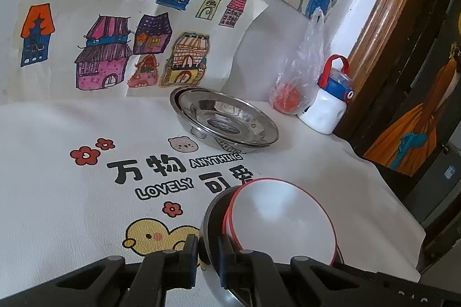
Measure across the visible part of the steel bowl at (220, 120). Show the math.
Real size ≈ 15.8 cm
Edges: (170, 103), (275, 140)
Size in the image = √((275 - 170)² + (140 - 103)²) = 111 px
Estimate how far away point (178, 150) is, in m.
0.31
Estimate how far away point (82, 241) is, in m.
0.17
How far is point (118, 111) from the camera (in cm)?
32.6
